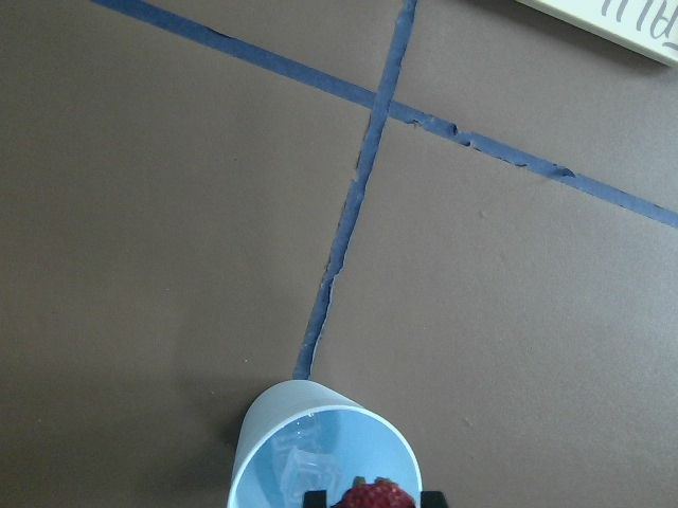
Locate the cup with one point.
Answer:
[265,446]

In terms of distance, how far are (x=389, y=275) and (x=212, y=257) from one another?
9.9cm

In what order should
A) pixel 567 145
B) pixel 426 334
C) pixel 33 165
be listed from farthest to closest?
pixel 567 145 → pixel 426 334 → pixel 33 165

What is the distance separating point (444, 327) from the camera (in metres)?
0.293

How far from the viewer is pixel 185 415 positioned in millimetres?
257

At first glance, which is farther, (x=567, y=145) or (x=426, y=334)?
(x=567, y=145)

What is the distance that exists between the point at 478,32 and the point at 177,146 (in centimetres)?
19.0

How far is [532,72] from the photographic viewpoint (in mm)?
306

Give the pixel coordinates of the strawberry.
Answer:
(373, 494)

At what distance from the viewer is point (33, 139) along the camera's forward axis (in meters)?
0.239

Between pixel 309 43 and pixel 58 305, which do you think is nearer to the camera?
pixel 58 305

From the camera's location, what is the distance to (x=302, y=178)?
0.272 m

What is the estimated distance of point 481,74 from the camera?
29.8 cm

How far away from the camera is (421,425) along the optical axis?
290mm

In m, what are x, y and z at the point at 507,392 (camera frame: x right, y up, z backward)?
(0.104, -0.083, -0.304)

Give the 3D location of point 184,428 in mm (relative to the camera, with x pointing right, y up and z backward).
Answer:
(-81, -90, -257)

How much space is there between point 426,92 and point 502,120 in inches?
2.05

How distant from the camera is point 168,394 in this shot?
0.837 feet

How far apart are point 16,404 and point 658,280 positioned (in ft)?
1.272
